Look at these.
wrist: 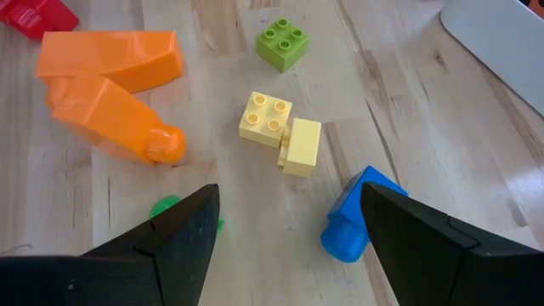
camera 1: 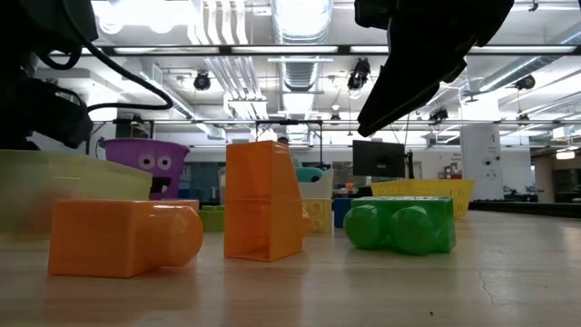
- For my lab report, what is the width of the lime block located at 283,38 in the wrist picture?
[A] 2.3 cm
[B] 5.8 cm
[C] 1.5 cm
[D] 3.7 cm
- D
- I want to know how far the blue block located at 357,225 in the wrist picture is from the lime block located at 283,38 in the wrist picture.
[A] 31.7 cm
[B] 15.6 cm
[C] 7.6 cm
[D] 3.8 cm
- B
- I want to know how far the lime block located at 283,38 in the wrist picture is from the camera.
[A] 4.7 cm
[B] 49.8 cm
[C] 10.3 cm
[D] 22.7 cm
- D
